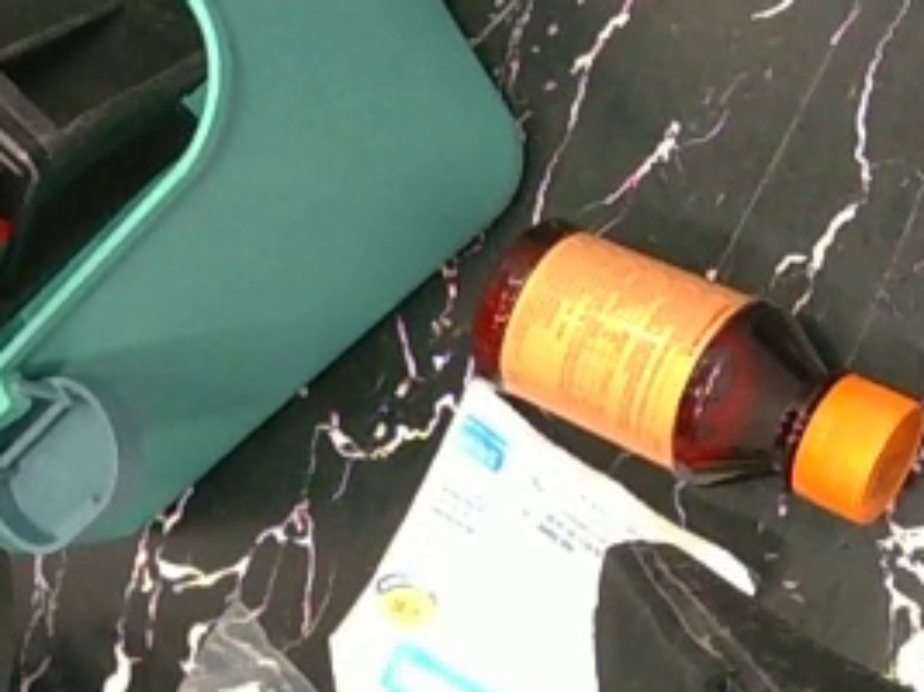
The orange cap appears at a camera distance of 27.7 cm.
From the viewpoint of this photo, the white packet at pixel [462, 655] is 35.9 cm away.
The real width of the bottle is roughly 4.1 cm.
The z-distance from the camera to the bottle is 29.2 cm.
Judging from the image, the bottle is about 10.1 cm long.
